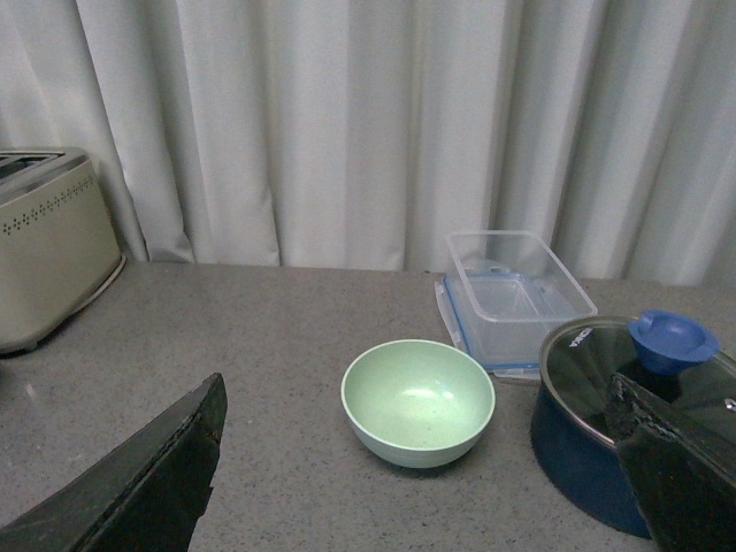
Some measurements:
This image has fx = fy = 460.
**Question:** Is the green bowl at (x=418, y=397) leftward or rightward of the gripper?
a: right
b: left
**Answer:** a

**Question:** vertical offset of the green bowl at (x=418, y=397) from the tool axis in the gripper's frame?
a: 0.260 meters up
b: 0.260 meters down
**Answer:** b

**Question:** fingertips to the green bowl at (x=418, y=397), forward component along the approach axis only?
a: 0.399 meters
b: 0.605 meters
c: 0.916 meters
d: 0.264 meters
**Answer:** d

